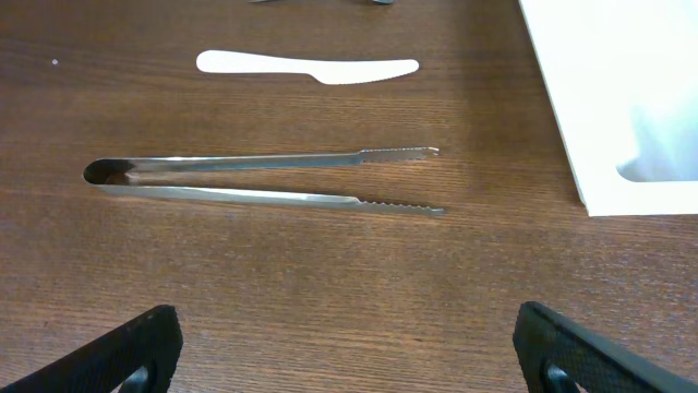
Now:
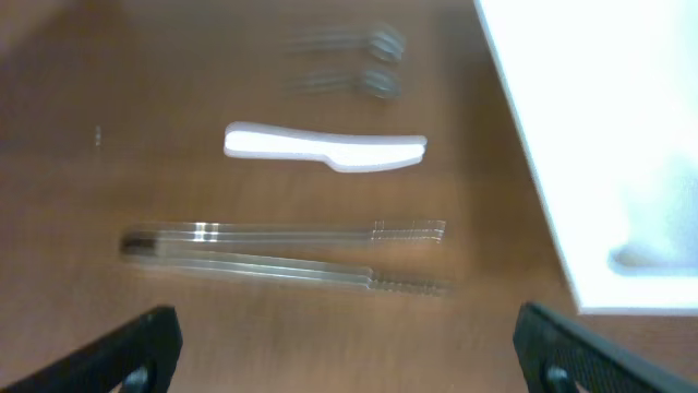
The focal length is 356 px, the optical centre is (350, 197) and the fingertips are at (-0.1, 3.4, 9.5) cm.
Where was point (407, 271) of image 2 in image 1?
[399, 194]
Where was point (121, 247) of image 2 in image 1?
[88, 176]
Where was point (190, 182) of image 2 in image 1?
[160, 104]
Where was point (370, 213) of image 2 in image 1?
[359, 131]
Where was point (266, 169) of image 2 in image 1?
[245, 84]
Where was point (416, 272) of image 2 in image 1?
[408, 194]
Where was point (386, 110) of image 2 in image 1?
[378, 19]
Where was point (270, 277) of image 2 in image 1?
[252, 202]
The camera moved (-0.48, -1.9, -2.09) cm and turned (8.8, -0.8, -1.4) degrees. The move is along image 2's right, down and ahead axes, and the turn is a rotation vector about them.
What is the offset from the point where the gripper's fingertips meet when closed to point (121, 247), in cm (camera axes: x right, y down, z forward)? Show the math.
Same point in image 1: (88, 176)
Lens distortion: small
With the camera's turn undone = (88, 176) rotated by (-8.8, 0.8, 1.4) degrees = (95, 224)
Disparity in x = 95 - 121 = -26 px
Pixels from centre = 95 - 350 = -255 px
Depth = (focal length * move right - pixels from centre * move ahead) / disparity = (356 * (-0.48) - (-255) * (-2.09)) / (-26) = (-170.88 - 532.95) / (-26) = -703.83 / (-26) = 27.1 cm
Right of the camera: about -17.7 cm
Down from the camera: about 3.8 cm
From the fingertips = (right, down, depth) - fingertips = (-17.7, 3.8, 27.1) - (-0.1, 3.4, 9.5) = (-17.6, 0.4, 17.6) cm
Between the fingers? no
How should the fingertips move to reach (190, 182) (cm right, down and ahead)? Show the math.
Same point in image 1: (160, 104)
Lens distortion: small
With the camera's turn undone = (160, 104) rotated by (-8.8, 0.8, 1.4) degrees = (173, 157)
Disparity in y = 157 - 182 = -25 px
Pixels from centre = 157 - 197 = -40 px
Depth = (focal length * move down - pixels from centre * move ahead) / disparity = (356 * (-1.9) - (-40) * (-2.09)) / (-25) = (-676.4 - 83.6) / (-25) = -760 / (-25) = 30.4 cm
Right of the camera = (x - centre x) * depth / focal length = (190 - 350) * 30.4 / 356 = -13.7 cm
Down from the camera = (y - centre y) * depth / focal length = (182 - 197) * 30.4 / 356 = -1.3 cm
From the fingertips = (right, down, depth) - fingertips = (-13.7, -1.3, 30.4) - (-0.1, 3.4, 9.5) = (-13.6, -4.7, 20.9) cm
Between the fingers? no
